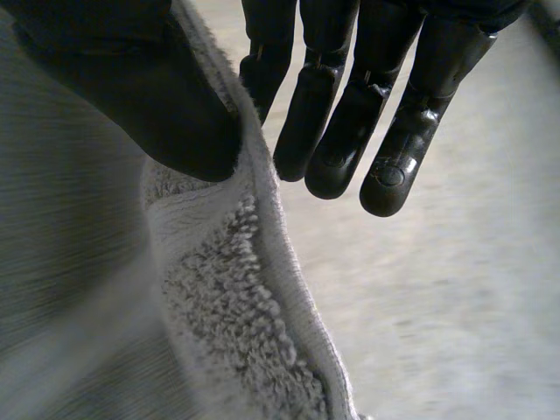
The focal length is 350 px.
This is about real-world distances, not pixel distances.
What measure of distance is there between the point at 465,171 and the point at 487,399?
49.6cm

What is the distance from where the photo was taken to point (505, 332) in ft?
2.39

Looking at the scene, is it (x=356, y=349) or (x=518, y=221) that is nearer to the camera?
(x=356, y=349)

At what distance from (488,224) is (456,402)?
1.319 ft

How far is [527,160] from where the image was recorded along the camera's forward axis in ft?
3.01

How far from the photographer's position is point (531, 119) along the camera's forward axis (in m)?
0.98

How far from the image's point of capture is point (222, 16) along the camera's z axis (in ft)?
2.36

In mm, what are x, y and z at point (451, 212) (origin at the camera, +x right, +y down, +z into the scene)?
(399, 11, 782)

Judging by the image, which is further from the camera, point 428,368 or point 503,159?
point 503,159

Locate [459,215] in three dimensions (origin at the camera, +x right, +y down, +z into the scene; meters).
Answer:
(0.420, 0.020, 0.787)

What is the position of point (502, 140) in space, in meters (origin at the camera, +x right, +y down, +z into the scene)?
(0.603, -0.178, 0.912)

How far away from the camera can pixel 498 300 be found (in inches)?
29.35

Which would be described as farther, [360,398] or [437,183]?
[437,183]

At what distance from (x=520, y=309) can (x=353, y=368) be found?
44.4cm

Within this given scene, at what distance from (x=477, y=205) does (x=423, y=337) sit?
357 mm

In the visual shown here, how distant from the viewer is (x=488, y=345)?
0.70m

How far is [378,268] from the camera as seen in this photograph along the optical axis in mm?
673

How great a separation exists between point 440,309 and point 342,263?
0.771ft

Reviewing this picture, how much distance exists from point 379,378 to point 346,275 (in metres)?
0.19

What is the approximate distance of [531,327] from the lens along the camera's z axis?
75.6 centimetres

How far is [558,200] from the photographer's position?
91.7cm
